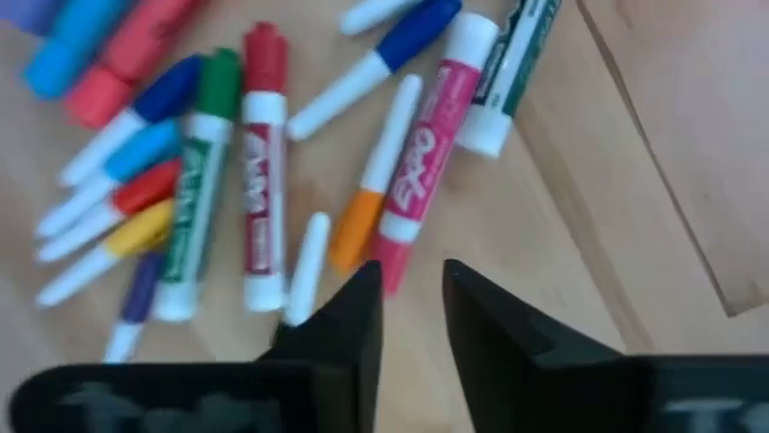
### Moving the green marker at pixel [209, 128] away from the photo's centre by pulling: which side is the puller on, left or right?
left

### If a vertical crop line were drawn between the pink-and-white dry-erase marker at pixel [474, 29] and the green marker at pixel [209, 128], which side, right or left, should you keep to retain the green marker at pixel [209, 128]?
left

